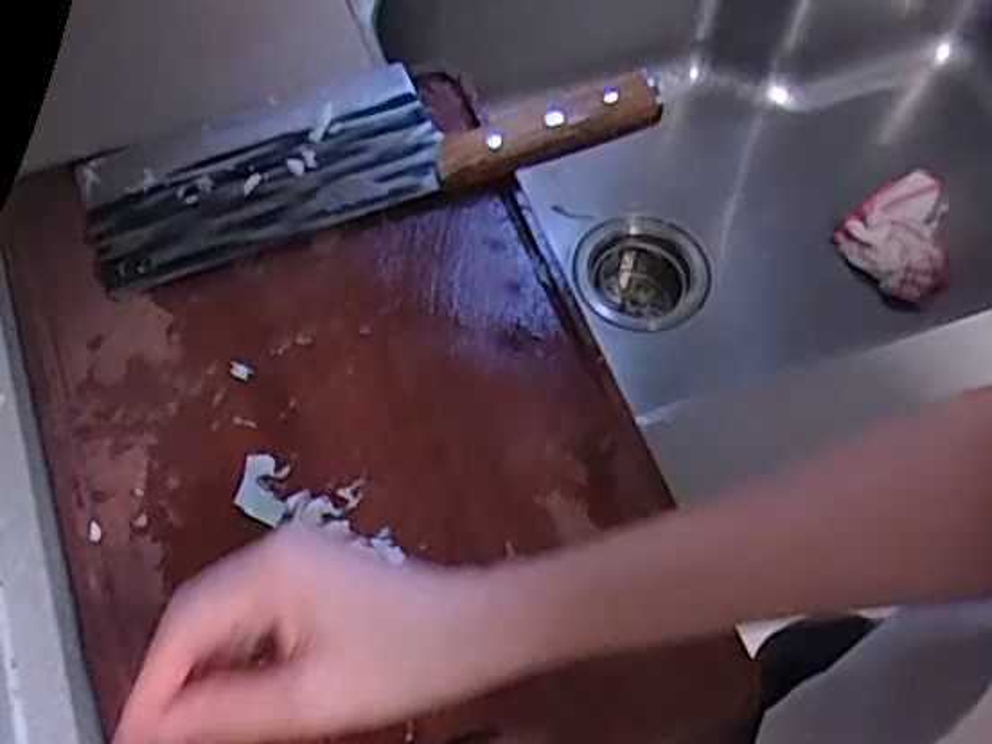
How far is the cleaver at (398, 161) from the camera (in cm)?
54.5
